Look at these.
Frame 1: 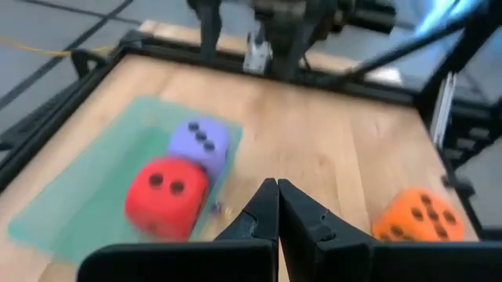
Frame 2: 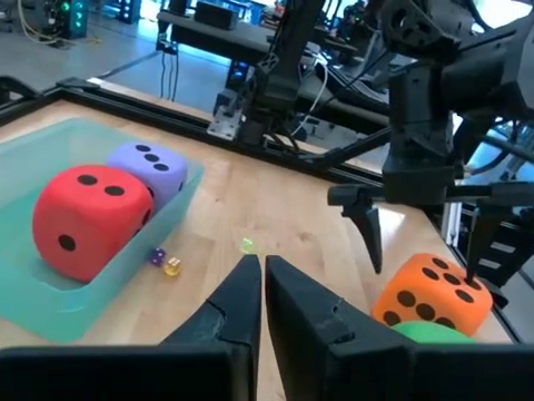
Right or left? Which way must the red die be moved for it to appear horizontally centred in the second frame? right
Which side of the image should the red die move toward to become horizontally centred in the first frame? right
